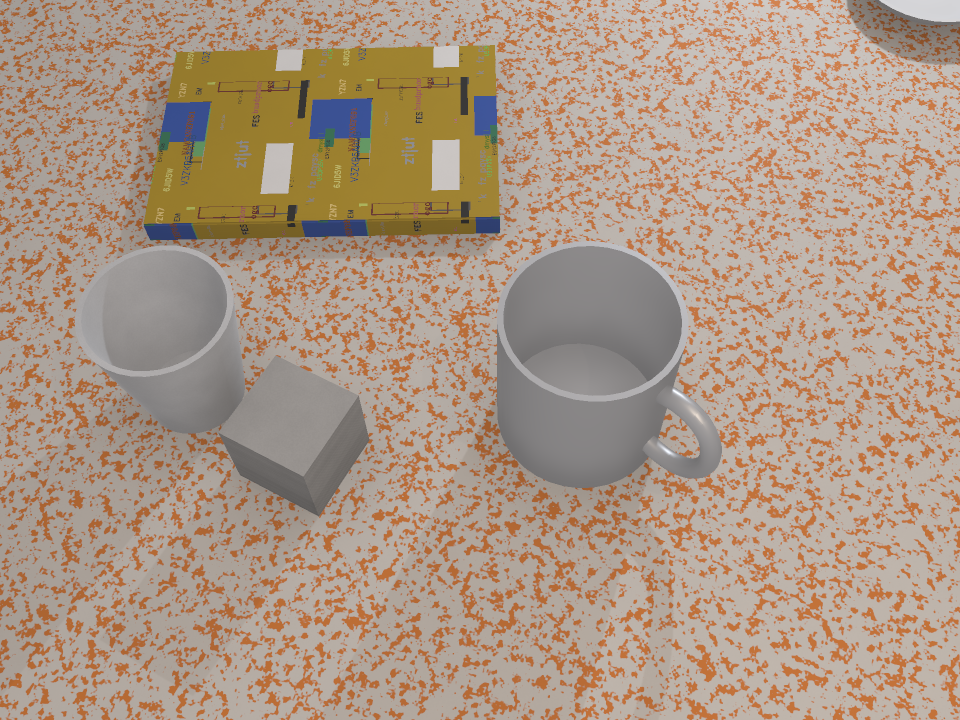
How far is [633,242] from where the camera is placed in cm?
61.9

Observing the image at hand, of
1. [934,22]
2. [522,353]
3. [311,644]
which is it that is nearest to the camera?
[311,644]

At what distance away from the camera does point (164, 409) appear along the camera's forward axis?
525mm

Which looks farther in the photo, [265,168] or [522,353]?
[265,168]

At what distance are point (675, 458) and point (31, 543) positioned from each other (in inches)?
12.85

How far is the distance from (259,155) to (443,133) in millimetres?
113

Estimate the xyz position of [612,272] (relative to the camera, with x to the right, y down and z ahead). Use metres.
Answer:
(0.065, -0.043, 0.517)

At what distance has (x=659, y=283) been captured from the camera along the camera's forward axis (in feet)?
1.64

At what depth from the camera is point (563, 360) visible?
0.57 metres

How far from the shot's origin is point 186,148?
2.111ft

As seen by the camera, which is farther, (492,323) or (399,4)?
(399,4)

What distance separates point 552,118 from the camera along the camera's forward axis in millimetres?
671

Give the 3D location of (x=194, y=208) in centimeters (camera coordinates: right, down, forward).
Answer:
(-16.9, -9.0, 61.9)

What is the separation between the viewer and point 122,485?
544mm

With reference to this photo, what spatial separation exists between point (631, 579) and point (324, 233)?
27.0 cm

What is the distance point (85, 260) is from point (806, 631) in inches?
17.67

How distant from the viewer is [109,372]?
489 millimetres
